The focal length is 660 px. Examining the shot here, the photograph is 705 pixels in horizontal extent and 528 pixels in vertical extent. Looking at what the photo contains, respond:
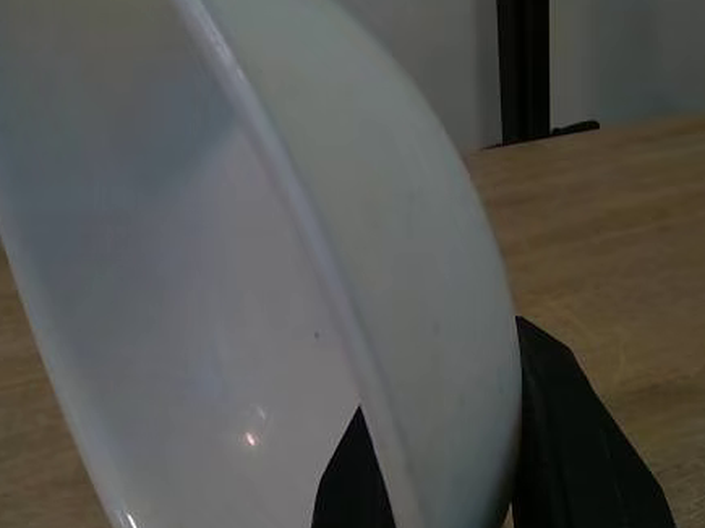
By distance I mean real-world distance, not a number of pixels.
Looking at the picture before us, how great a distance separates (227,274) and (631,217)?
36.1 cm

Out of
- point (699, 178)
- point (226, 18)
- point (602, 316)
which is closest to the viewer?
point (226, 18)

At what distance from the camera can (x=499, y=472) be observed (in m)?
0.071

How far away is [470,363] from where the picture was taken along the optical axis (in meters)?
0.068

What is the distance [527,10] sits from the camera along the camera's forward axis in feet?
3.230

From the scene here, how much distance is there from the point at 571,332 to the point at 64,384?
0.791 feet

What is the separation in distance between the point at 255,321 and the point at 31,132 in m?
0.069

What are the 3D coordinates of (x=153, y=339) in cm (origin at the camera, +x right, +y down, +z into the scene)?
(-5.3, 2.0, 17.8)

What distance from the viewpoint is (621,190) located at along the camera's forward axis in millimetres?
500

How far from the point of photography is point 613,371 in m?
0.297

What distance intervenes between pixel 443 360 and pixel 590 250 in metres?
0.376

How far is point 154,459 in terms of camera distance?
6.79 inches

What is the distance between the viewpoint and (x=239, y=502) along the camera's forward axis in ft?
0.551

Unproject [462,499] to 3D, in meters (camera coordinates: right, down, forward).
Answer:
(0.011, 0.024, 0.065)

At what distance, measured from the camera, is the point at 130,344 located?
179 mm

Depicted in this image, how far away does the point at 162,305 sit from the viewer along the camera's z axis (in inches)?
6.95

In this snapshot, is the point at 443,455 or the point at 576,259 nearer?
the point at 443,455

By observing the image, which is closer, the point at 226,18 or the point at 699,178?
the point at 226,18

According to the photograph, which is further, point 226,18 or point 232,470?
point 232,470

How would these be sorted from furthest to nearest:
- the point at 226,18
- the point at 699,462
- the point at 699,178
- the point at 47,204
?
1. the point at 699,178
2. the point at 699,462
3. the point at 47,204
4. the point at 226,18

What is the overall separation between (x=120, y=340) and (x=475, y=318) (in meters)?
0.132

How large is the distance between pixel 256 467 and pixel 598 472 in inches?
4.66

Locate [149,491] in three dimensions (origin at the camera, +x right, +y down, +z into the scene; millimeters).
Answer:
(-51, 58, 169)
